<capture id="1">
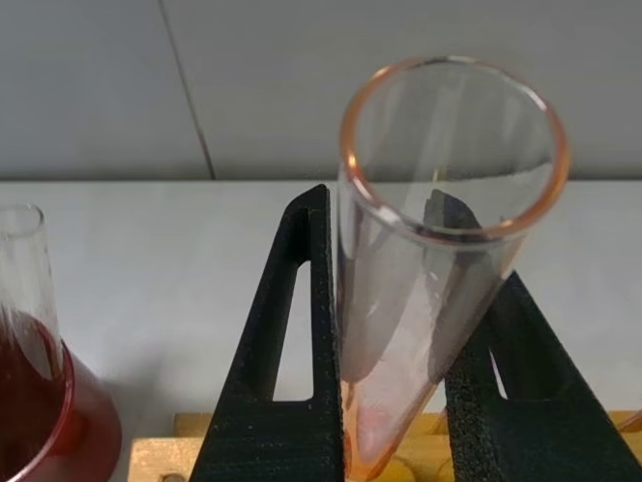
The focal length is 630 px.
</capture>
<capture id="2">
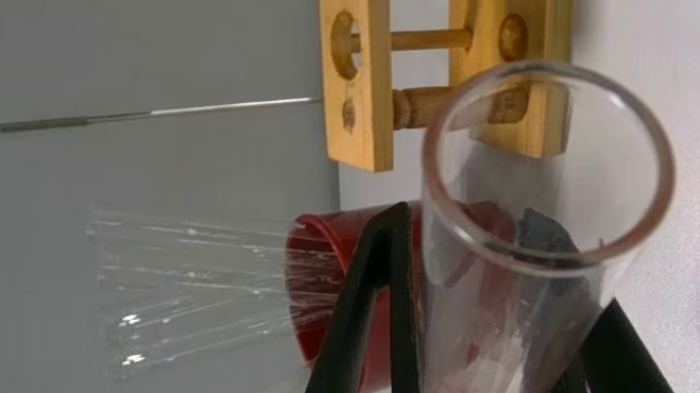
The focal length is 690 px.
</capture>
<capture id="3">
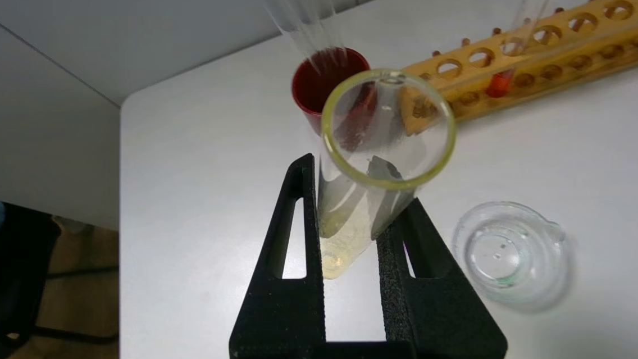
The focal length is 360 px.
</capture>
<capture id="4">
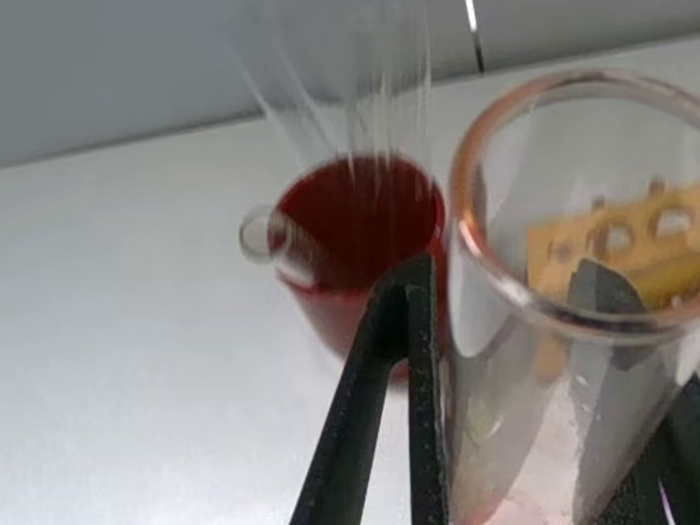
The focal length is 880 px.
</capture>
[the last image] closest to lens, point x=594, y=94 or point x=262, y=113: point x=594, y=94
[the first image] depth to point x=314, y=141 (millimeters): 392
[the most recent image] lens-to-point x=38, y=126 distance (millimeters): 598
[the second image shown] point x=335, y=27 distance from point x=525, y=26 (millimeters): 75
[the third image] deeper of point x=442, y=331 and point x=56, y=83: point x=56, y=83
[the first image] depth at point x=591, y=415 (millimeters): 78
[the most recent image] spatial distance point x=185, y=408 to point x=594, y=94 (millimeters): 420
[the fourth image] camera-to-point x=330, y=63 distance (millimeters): 556
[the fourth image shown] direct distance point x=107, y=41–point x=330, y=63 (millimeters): 132
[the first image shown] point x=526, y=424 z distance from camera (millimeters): 77
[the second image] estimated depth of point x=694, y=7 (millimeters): 210
